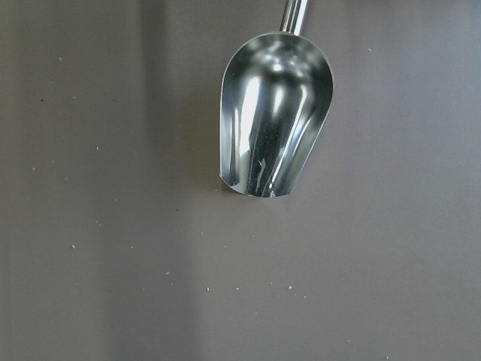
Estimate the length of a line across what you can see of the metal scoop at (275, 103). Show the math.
True span: about 15.3 cm
Endpoints: (270, 197), (281, 23)
Span in the image = sqrt((281 - 270)^2 + (197 - 23)^2) = 174 px
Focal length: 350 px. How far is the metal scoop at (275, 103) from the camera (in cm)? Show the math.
Distance from the camera = focal length * true span / span in the image = 350 * 15.3 / 174 = 30.8 cm
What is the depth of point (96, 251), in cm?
33.9
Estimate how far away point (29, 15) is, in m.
0.332
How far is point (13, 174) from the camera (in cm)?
33.6
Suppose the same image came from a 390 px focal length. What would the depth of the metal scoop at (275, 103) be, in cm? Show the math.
Distance from the camera = focal length * true span / span in the image = 390 * 15.3 / 174 = 34.3 cm
